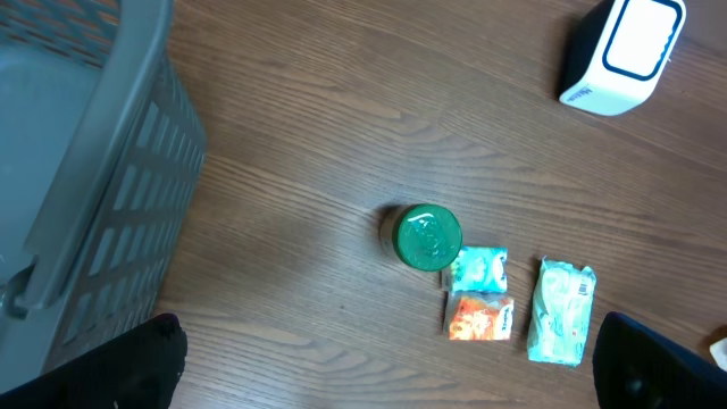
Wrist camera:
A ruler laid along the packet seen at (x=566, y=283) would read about 11.8 centimetres.
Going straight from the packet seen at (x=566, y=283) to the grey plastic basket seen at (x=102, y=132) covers 47.6 centimetres.
